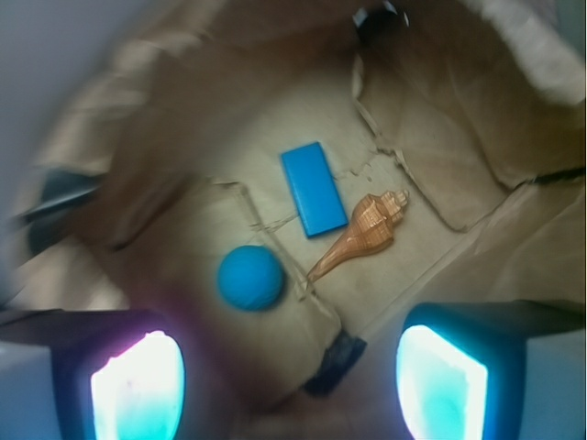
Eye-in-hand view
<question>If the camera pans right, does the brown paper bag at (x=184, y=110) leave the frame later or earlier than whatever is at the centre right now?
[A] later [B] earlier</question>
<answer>[B]</answer>
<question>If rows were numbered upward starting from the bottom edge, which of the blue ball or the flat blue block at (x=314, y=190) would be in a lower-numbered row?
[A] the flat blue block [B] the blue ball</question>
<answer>[B]</answer>
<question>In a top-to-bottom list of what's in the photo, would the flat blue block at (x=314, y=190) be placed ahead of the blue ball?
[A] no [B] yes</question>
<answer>[B]</answer>
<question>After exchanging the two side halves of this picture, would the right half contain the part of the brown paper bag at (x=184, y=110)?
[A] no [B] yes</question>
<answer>[B]</answer>
